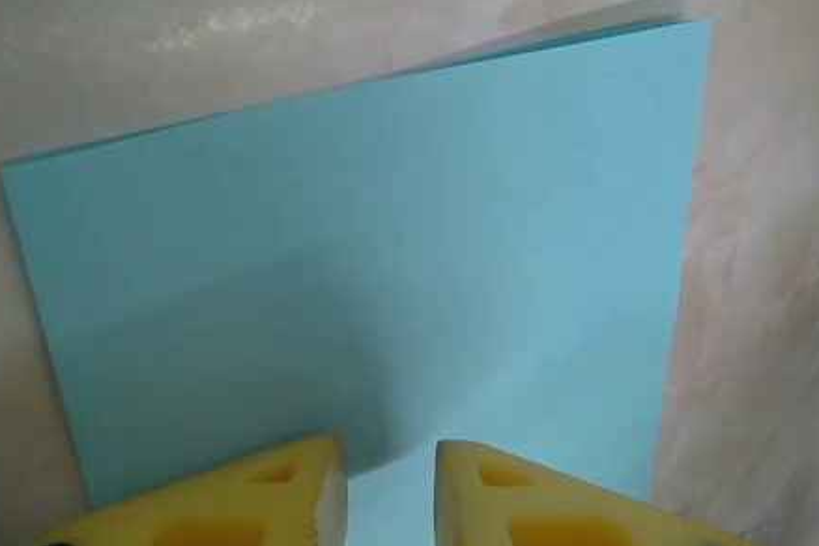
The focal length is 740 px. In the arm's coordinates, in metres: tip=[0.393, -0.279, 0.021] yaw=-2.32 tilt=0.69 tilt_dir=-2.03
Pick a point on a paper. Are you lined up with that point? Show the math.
Paper: at (402, 262)
Spot straight below the gripper: (365, 459)
Gap right in the image: about 0.005 m
Gap up in the image: about 0.027 m
Image right, in the arm's axes = (cos(yaw), sin(yaw)) = (cos(-2.32), sin(-2.32)) = (-0.681, -0.732)
Image up, in the arm's axes = (-sin(yaw), cos(yaw)) = (0.732, -0.681)
Move = gap right * image right + gap up * image up = 0.005 * (-0.681, -0.732) + 0.027 * (0.732, -0.681) = (0.016, -0.022) m
New position = tip + move = (0.393, -0.279) + (0.016, -0.022) = (0.409, -0.301) m
Length of the move = sqrt(0.016^2 + (-0.022)^2) = 0.027 m
Lined up (within 0.02 m)? 0.027 >= 0.02, so no
